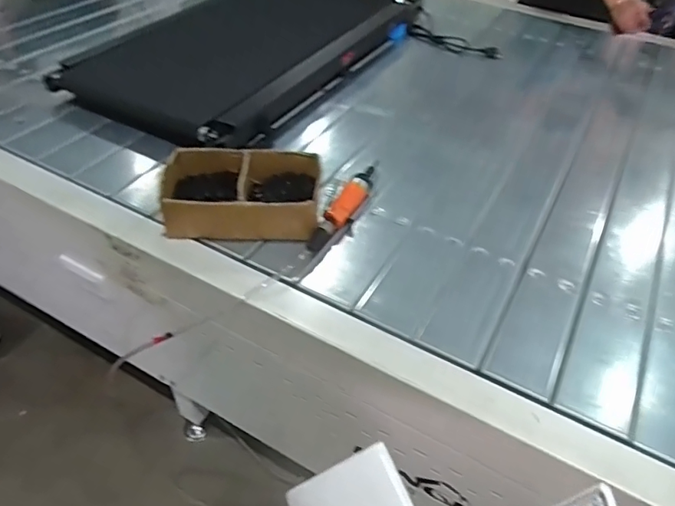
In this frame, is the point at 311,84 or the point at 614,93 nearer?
the point at 311,84

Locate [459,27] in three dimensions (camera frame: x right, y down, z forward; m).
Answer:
(0.421, -0.774, 1.744)

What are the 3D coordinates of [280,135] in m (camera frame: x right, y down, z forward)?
(-0.128, -0.265, 1.156)

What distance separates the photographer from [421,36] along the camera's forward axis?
5.261 ft

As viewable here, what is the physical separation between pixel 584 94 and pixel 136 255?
1304 mm

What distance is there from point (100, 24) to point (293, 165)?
137.8cm

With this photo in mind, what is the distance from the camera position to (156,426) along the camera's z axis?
139.6 cm

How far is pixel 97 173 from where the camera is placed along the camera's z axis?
1087 millimetres

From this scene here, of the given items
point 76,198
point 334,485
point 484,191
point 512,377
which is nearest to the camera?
point 334,485

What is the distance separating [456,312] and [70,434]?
3.597 feet

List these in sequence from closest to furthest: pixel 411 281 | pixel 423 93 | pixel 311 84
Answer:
pixel 411 281 < pixel 311 84 < pixel 423 93

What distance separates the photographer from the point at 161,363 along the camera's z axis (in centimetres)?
117.3

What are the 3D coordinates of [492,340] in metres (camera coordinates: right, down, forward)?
(0.229, 0.128, 0.747)

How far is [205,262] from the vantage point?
0.889 meters

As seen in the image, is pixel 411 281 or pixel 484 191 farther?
pixel 484 191

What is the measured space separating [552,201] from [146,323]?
2.789 ft

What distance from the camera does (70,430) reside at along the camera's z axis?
4.396ft

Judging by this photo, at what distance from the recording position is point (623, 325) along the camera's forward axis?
0.775 metres

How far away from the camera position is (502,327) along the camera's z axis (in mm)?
763

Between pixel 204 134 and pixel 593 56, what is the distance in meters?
1.298

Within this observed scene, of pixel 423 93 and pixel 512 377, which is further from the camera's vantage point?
pixel 423 93

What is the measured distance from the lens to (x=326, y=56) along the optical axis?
51.23 inches

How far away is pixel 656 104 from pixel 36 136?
1.595m
